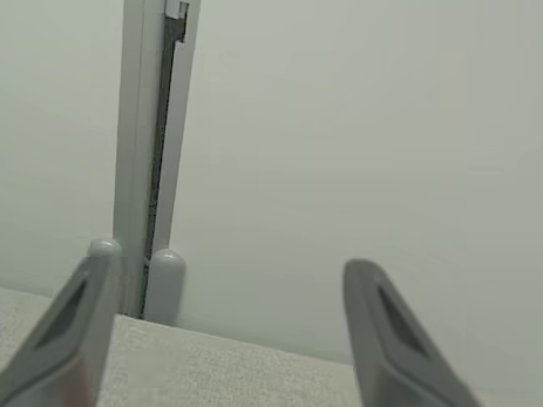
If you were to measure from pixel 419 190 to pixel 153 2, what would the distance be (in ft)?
0.979

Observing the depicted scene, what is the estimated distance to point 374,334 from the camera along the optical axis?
86 mm

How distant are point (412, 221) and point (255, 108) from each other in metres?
0.190

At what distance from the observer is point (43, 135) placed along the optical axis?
1.852ft

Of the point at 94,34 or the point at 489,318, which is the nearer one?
the point at 94,34

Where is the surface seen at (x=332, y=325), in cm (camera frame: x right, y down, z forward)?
(6.7, 13.7, 64.1)

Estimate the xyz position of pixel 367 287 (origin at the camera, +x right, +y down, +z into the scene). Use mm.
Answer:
(16, 14, 96)

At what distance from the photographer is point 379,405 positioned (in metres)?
0.083

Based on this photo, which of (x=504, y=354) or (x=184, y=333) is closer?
(x=184, y=333)

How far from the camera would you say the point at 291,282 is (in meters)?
0.623

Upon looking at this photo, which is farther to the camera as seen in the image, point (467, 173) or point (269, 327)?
point (269, 327)

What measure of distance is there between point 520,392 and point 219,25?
0.519 m

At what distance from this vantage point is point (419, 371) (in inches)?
3.07

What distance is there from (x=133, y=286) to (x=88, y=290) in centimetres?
57.1

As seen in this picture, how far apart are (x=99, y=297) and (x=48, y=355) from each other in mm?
15

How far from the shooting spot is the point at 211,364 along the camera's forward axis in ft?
1.080

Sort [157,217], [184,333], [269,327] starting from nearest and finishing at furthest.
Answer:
[184,333] < [157,217] < [269,327]

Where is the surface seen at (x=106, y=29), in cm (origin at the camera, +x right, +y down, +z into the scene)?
(-15.0, -15.6, 51.4)

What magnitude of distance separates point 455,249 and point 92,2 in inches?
16.35

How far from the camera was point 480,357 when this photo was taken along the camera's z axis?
2.104 ft

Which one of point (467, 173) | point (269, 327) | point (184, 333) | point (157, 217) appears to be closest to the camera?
point (184, 333)

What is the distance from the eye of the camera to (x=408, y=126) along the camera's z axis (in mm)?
528

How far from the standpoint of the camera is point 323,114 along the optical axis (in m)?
0.531
